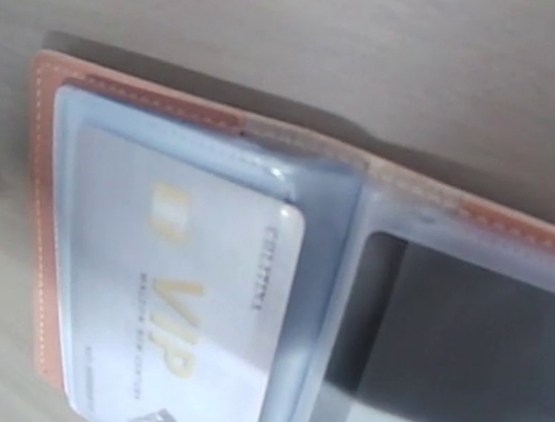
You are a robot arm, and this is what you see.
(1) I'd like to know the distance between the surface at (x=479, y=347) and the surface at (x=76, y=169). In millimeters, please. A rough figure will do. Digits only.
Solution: 88
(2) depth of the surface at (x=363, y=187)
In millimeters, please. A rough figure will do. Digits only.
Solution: 98
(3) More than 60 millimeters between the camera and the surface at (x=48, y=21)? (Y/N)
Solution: Y
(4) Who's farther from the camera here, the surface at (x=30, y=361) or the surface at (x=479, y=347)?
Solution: surface at (x=30, y=361)
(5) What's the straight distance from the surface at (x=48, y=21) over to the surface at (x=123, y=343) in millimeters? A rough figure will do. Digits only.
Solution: 79
